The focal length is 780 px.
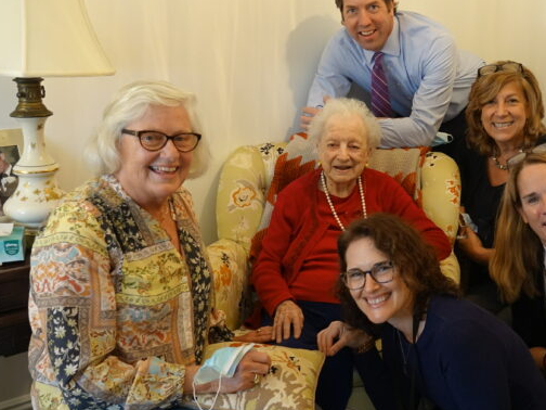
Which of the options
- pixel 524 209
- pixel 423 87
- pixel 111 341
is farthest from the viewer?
pixel 423 87

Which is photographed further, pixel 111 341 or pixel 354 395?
pixel 354 395

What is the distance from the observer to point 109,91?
2.44 meters

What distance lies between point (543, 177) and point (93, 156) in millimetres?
1095

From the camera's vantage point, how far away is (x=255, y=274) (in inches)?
91.5

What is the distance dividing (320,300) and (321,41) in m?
1.10

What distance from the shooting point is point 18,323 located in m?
1.88

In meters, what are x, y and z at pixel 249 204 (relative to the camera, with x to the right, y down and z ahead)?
(-0.07, 0.00, 2.57)

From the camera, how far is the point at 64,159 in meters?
2.40

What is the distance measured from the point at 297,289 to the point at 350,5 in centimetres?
98

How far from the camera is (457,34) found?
10.8 feet

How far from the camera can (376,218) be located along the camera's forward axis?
69.1 inches

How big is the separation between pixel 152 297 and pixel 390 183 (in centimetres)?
99

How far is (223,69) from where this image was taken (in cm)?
267

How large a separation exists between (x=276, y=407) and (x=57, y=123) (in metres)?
1.13

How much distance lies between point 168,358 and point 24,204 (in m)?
0.59

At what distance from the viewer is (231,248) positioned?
2393 mm

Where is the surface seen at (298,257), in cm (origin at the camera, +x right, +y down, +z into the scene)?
(8, 16, 234)

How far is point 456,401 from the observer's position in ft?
5.64

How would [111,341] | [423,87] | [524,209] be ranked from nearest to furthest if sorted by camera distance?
[111,341], [524,209], [423,87]

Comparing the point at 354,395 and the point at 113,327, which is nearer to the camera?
the point at 113,327

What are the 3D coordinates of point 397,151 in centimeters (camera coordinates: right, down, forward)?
(43, -18, 267)

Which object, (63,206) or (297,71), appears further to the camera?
(297,71)
